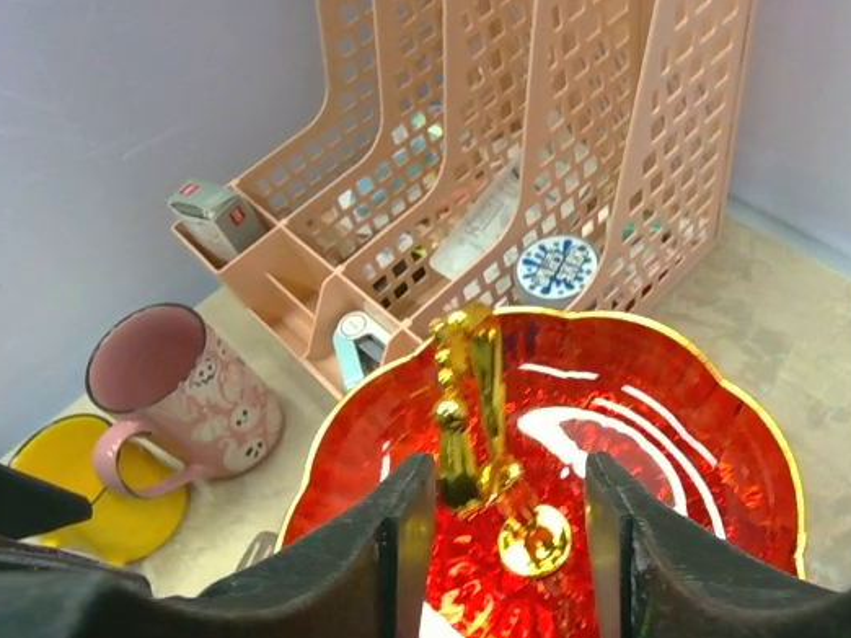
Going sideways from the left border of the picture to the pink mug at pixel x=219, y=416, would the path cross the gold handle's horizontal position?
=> no
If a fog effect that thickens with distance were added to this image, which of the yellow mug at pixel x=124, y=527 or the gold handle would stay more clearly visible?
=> the gold handle
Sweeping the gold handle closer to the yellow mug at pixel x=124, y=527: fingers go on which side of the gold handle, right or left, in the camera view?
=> right
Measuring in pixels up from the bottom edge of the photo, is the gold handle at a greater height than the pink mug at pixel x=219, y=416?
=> no
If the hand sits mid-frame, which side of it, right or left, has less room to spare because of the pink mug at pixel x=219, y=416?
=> left
